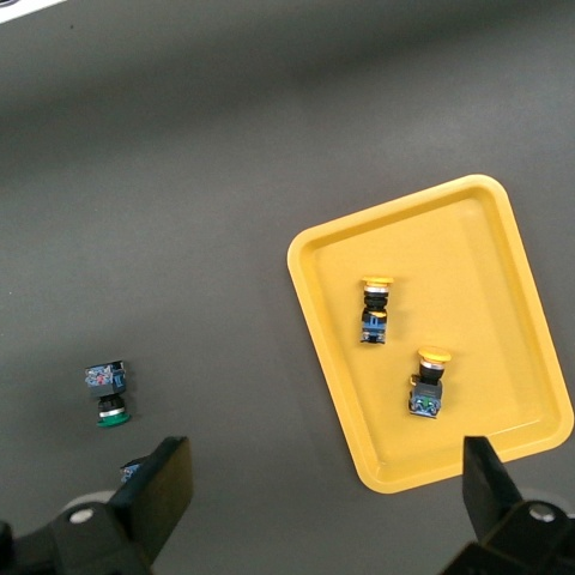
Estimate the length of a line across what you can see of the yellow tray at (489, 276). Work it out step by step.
Actual size ≈ 26.8 cm
Edges: (324, 374), (541, 301)
Apparent size = √((541 - 324)² + (374 - 301)²) = 229 px
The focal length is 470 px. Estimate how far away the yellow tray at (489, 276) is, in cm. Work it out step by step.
Distance from the camera = focal length × actual size / apparent size = 470 × 26.8 / 229 = 55.0 cm
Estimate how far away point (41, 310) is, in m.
0.617
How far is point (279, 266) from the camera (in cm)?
58.5
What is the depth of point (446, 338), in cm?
57.0
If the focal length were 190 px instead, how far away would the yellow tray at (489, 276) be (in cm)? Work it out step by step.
Distance from the camera = focal length × actual size / apparent size = 190 × 26.8 / 229 = 22.2 cm
